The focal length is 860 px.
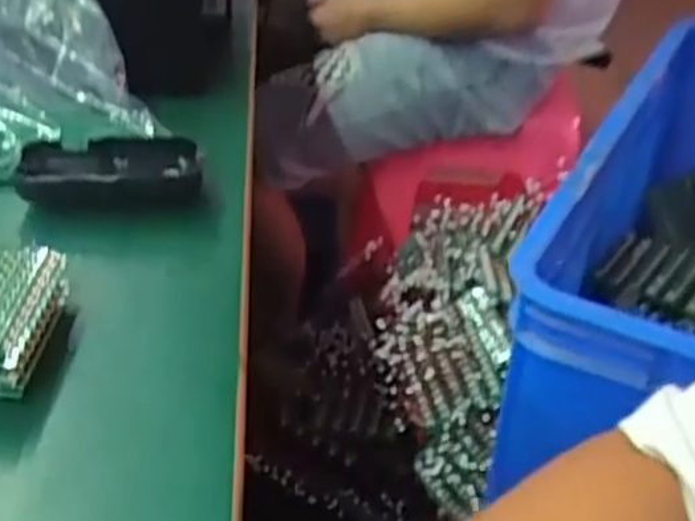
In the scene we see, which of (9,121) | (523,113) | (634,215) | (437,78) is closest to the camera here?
(9,121)

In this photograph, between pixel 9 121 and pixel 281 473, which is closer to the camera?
pixel 9 121

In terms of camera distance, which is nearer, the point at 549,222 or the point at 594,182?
the point at 549,222

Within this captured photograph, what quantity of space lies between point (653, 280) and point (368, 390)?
0.988 ft

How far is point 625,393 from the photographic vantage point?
1.788ft

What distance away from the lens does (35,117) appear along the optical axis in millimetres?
554

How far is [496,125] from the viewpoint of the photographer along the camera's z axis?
4.213 feet

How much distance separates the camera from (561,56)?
128.3 centimetres

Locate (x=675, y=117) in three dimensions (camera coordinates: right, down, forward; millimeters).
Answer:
(340, -149, 914)

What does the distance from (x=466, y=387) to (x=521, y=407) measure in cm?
20.6

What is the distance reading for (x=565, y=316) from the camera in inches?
21.69

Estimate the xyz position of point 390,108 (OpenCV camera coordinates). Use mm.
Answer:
(60, -212, 1200)

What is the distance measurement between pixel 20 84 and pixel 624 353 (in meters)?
0.44

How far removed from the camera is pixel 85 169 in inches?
21.69

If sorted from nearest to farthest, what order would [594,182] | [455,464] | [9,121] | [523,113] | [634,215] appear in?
[9,121] → [594,182] → [455,464] → [634,215] → [523,113]

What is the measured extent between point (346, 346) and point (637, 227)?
1.049ft

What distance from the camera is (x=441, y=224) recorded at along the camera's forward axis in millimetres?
1018

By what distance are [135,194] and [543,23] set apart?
815 mm

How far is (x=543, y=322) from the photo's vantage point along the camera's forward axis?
559 millimetres

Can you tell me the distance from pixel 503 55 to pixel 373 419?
609 mm

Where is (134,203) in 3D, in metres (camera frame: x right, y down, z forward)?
(-0.127, -0.034, 0.509)

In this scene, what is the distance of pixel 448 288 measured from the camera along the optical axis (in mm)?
885

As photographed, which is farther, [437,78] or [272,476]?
[437,78]
